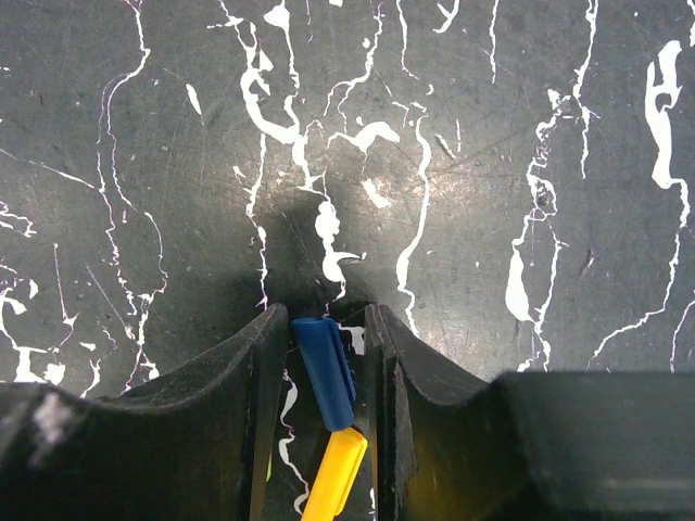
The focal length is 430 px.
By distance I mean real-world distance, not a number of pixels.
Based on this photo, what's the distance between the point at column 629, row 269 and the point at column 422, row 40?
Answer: Roughly 11.5 centimetres.
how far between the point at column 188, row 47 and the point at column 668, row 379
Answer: Roughly 15.5 centimetres.
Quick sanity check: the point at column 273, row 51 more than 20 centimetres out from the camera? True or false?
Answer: False.
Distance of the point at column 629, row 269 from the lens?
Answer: Roughly 16.2 centimetres.
